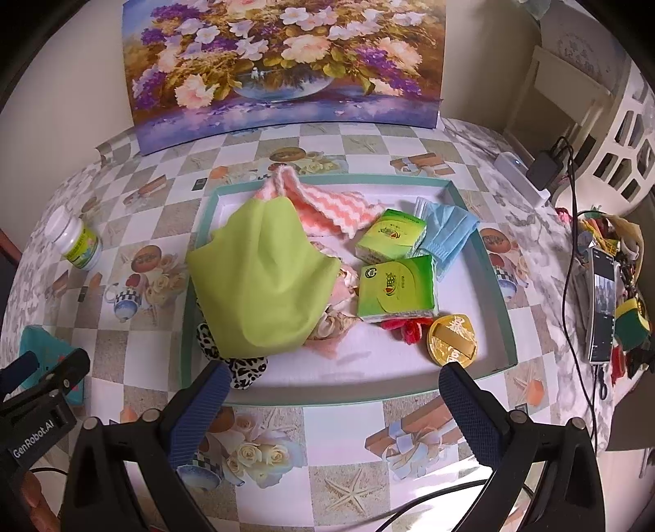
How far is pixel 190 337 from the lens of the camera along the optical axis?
21.4cm

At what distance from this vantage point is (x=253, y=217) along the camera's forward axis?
0.616 feet

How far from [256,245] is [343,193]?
121 mm

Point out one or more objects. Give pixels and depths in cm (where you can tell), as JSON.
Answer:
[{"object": "lime green cloth", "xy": [262, 282], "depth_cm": 18.2}, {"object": "pink-and-white knitted cloth", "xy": [328, 205], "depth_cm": 22.6}, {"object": "teal-rimmed white tray", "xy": [502, 311], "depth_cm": 20.9}, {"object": "charger", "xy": [545, 168]}, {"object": "phone", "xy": [602, 303]}, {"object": "flower painting", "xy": [283, 61]}]

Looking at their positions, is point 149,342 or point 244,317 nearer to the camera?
point 244,317

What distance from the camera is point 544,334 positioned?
0.728ft

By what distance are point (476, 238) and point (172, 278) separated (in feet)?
1.14

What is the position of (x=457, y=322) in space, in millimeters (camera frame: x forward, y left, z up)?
(210, -115, -31)

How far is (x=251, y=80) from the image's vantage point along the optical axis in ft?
1.00

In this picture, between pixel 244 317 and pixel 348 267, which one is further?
pixel 348 267

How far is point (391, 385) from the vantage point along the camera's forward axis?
0.20 meters

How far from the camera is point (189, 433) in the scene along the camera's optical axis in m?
0.07

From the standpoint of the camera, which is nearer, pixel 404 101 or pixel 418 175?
pixel 418 175

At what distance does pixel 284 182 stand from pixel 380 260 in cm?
11.2

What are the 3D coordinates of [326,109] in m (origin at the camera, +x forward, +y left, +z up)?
(0.364, 0.009, 0.315)

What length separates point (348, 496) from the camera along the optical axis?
161 millimetres

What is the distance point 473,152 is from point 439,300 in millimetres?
332

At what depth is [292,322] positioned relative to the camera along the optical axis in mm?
177
